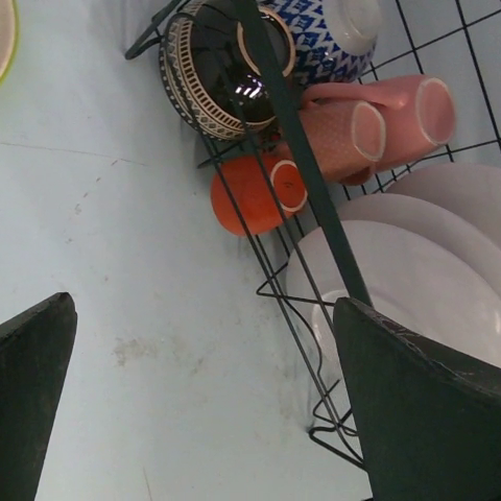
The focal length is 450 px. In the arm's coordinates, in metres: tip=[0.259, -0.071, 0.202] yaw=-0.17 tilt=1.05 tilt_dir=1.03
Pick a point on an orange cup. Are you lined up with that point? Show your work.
Orange cup: at (245, 182)
Going straight down, the gripper lands at: (54, 291)
Gap right in the picture ≈ 0.122 m
Gap up in the picture ≈ 0.081 m
Picture right, in the arm's axes = (cos(yaw), sin(yaw)) = (cos(-0.17), sin(-0.17)) = (0.986, -0.169)
Picture up, in the arm's axes = (-sin(yaw), cos(yaw)) = (0.169, 0.986)
Move = gap right * picture right + gap up * picture up = 0.122 * (0.986, -0.169) + 0.081 * (0.169, 0.986) = (0.134, 0.059) m
Goal = tip + move = (0.259, -0.071) + (0.134, 0.059) = (0.393, -0.012) m
Distance to move = sqrt(0.134^2 + 0.059^2) = 0.146 m
Lined up (within 0.02 m)? 0.146 >= 0.02, so no
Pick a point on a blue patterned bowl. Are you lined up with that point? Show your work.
Blue patterned bowl: at (335, 25)
Going straight down, the gripper lands at: (54, 291)
Gap right in the picture ≈ 0.211 m
Gap up in the picture ≈ 0.224 m
Picture right, in the arm's axes = (cos(yaw), sin(yaw)) = (cos(-0.17), sin(-0.17)) = (0.986, -0.169)
Picture up, in the arm's axes = (-sin(yaw), cos(yaw)) = (0.169, 0.986)
Move = gap right * picture right + gap up * picture up = 0.211 * (0.986, -0.169) + 0.224 * (0.169, 0.986) = (0.246, 0.185) m
Goal = tip + move = (0.259, -0.071) + (0.246, 0.185) = (0.505, 0.114) m
Distance to move = sqrt(0.246^2 + 0.185^2) = 0.308 m
Lined up (within 0.02 m)? 0.308 >= 0.02, so no
